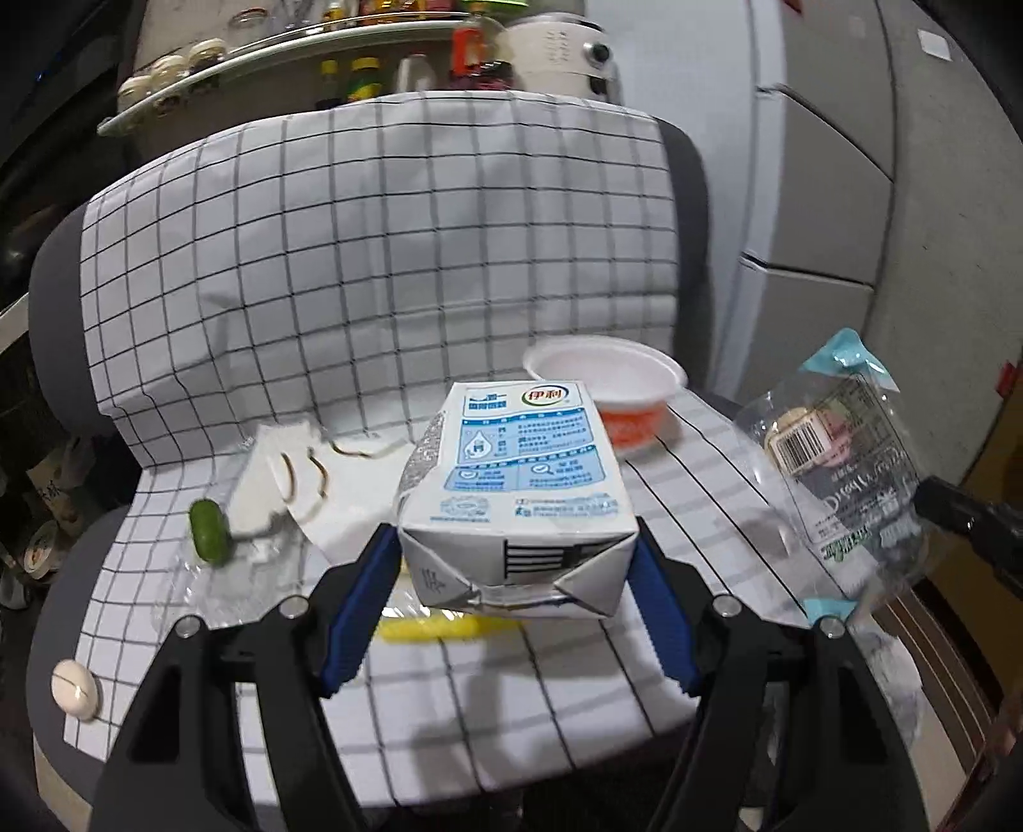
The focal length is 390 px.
The span of the carton from edge to edge is 68 millimetres.
From the camera's viewpoint, the closer of the carton and the bowl near x=630, y=379 is the carton.
